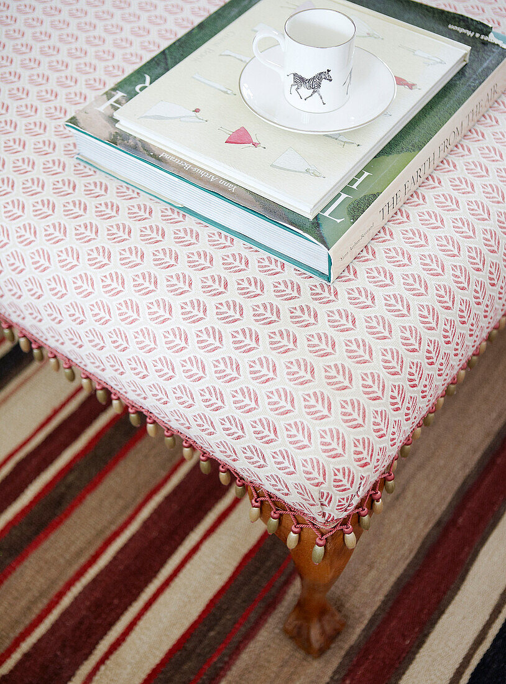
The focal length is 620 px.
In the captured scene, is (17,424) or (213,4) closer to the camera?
(213,4)

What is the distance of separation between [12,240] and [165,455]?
1.29 feet

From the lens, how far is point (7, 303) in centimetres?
56

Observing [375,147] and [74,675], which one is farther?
[74,675]

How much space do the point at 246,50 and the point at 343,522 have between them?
45 centimetres

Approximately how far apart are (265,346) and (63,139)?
30cm

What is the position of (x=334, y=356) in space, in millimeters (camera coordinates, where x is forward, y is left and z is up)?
(450, -59, -11)

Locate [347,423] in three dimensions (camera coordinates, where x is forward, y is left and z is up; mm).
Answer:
(429, -65, -56)

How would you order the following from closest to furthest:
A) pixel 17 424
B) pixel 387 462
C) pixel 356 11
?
pixel 387 462 < pixel 356 11 < pixel 17 424

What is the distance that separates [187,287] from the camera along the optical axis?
1.59 feet

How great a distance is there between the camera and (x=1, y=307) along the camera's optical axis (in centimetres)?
57

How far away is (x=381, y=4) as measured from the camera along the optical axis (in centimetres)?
65

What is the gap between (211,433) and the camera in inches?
18.6

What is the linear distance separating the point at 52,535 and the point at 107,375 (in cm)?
34

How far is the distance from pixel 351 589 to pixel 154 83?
22.8 inches

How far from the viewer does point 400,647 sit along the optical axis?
676 millimetres

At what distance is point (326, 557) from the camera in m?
0.51

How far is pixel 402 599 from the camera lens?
708mm

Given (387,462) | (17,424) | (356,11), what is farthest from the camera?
(17,424)

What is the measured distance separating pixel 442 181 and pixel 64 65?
407 millimetres

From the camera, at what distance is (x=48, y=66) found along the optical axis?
2.14ft

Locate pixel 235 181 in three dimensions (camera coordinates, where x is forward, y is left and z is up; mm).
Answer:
(500, 14, 129)
